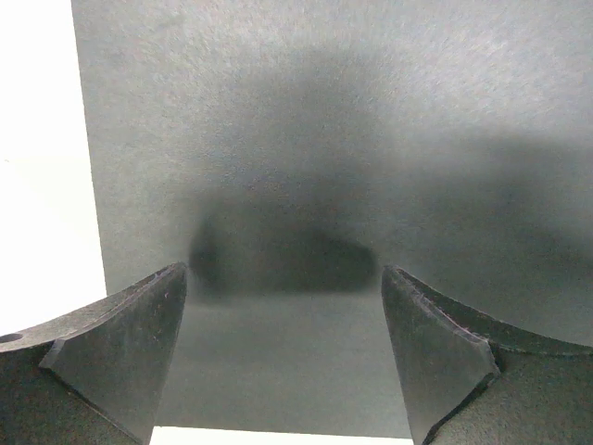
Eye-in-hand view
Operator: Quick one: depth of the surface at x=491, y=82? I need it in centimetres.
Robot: approximately 13.3 centimetres
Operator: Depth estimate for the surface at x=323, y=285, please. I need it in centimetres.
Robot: approximately 16.4 centimetres
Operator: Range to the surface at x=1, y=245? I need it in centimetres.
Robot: approximately 15.6 centimetres
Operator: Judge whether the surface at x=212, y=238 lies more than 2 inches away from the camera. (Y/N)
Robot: Y
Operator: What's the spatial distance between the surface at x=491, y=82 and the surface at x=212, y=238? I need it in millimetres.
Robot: approximately 125 millimetres
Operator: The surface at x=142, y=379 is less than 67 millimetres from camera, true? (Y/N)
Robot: N
